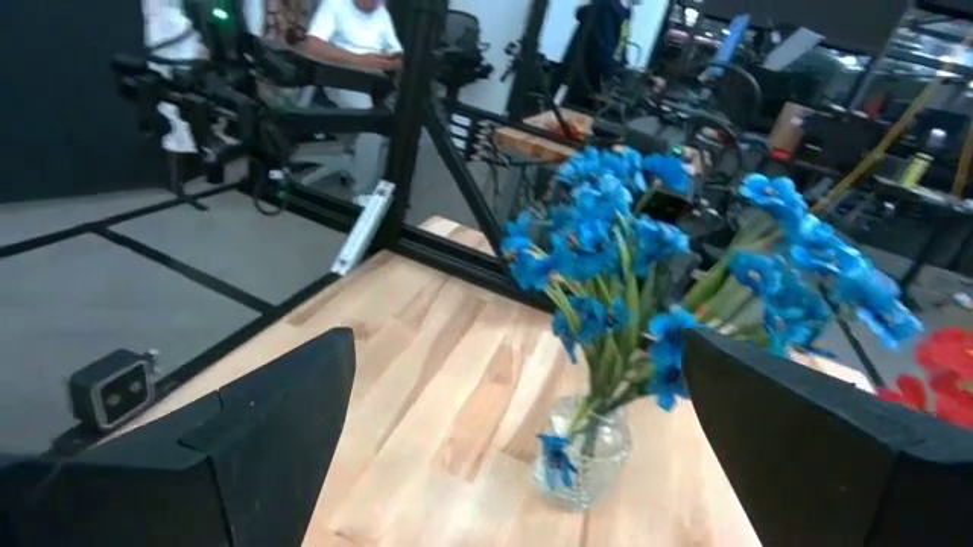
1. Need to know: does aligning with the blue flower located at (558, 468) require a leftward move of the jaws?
no
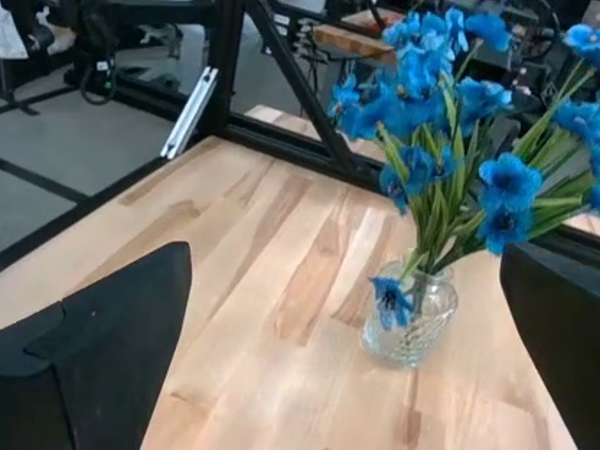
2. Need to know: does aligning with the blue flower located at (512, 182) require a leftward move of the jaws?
no
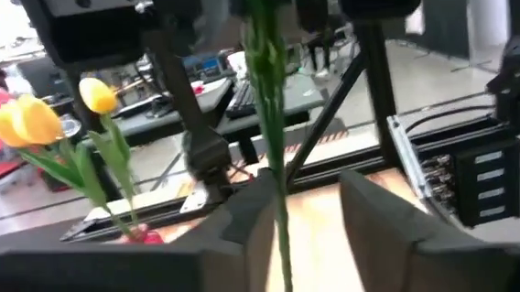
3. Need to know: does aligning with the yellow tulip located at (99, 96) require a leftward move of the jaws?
yes
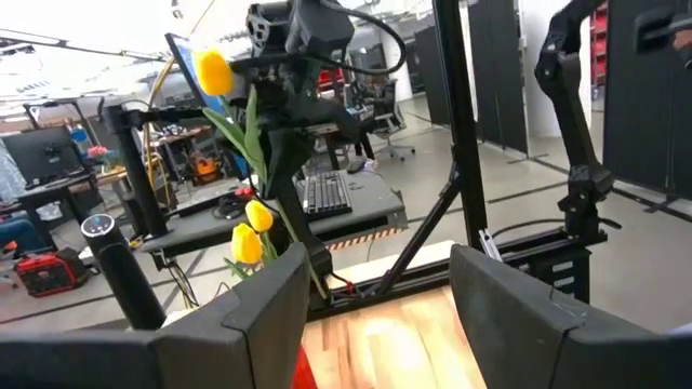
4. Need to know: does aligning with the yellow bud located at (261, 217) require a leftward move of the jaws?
yes
